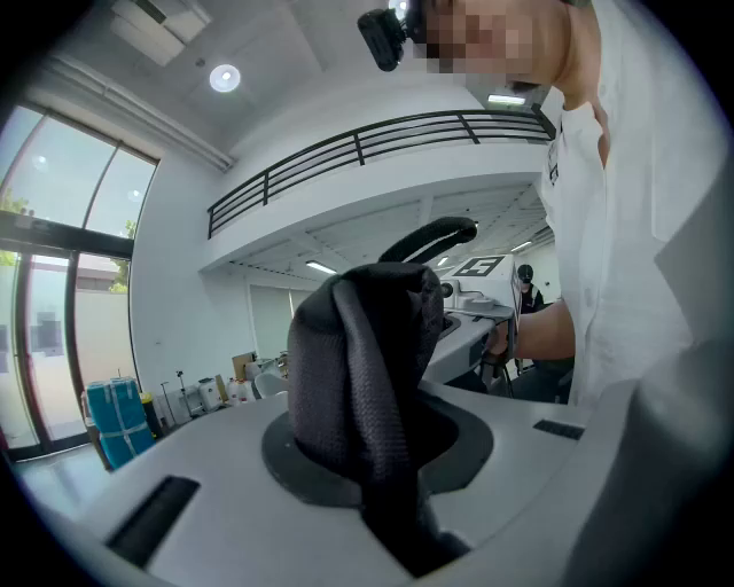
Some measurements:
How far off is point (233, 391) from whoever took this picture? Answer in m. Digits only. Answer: 2.05
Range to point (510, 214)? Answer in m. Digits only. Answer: 2.80
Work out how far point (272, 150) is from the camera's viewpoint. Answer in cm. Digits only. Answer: 228
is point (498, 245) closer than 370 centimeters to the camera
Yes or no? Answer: No.
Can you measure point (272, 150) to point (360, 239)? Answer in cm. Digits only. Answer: 230
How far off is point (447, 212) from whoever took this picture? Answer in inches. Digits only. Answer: 104
